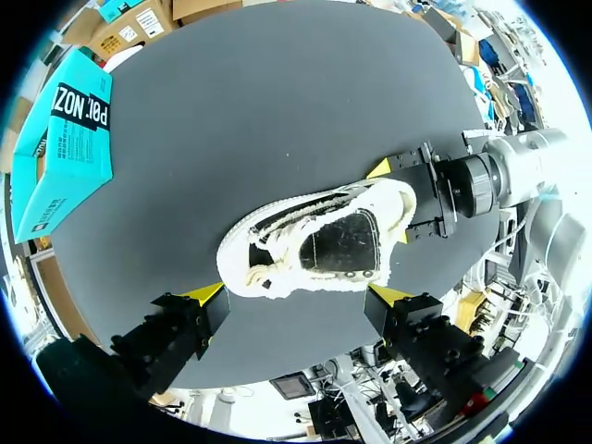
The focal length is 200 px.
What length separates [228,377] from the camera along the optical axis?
269 mm

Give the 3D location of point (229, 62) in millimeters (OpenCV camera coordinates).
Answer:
(-102, -231, 211)

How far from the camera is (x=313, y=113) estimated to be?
0.24 meters

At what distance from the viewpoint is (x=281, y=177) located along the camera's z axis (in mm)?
243

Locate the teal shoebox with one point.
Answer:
(69,139)

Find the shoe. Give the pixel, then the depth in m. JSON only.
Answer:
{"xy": [319, 242], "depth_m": 0.175}

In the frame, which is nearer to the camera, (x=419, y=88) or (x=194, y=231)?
(x=194, y=231)

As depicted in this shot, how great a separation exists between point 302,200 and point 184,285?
8.20 inches

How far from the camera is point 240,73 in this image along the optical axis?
0.22 meters

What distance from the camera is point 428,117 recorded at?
270 millimetres

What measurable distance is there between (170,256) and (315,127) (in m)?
0.27

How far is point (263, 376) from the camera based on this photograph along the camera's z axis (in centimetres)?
27.9

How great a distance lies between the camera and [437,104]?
10.70 inches

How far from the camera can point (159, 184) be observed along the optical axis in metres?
0.22

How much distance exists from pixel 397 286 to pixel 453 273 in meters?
0.18

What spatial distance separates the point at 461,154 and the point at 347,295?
37.3cm

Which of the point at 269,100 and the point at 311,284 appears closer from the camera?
the point at 311,284

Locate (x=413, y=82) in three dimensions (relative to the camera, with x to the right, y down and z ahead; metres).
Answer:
(0.222, -0.257, 0.258)

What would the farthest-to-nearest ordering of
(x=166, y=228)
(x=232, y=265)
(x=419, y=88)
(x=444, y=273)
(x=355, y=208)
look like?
(x=444, y=273), (x=419, y=88), (x=166, y=228), (x=232, y=265), (x=355, y=208)
